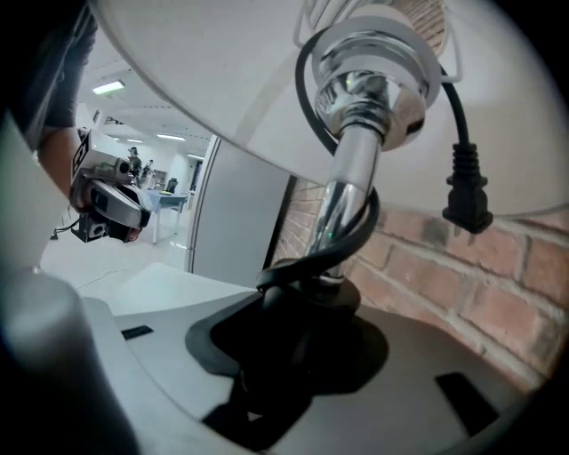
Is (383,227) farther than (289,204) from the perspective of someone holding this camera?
No

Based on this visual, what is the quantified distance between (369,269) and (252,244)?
0.754 m

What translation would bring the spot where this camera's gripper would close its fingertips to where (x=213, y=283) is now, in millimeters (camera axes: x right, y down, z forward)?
(-293, 171, 386)

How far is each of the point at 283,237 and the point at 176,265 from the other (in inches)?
67.03

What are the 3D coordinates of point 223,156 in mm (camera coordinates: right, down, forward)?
(-388, -438, 725)

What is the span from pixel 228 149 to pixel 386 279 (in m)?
0.940

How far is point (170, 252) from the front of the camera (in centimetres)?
170.6

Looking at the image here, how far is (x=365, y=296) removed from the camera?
214 millimetres

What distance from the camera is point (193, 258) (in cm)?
79.8

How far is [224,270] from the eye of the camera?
86.6 centimetres

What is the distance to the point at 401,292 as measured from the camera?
0.509 ft

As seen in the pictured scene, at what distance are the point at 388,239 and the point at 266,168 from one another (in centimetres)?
77.6

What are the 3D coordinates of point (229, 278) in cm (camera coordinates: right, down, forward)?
(-40.6, 35.7, 88.6)

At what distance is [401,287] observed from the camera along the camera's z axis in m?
0.158

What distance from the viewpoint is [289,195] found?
0.980 metres

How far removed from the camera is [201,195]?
2.425ft

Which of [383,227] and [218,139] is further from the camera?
[218,139]

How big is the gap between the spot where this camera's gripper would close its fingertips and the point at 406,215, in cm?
22.8

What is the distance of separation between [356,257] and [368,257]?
3.1 centimetres

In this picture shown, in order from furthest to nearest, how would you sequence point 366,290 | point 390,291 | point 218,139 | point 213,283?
1. point 218,139
2. point 213,283
3. point 366,290
4. point 390,291

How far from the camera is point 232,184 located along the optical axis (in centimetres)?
77.1

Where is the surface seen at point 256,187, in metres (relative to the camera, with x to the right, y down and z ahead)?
(-0.190, -0.257, 0.808)

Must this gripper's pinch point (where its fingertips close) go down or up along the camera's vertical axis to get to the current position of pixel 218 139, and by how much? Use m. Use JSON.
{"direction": "up", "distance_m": 0.607}

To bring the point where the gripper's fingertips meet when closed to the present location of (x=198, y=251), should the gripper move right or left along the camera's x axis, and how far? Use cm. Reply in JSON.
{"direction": "left", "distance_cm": 58.2}

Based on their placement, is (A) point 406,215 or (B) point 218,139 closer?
(A) point 406,215

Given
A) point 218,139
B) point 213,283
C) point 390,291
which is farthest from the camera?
point 218,139

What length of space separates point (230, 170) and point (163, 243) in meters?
2.144
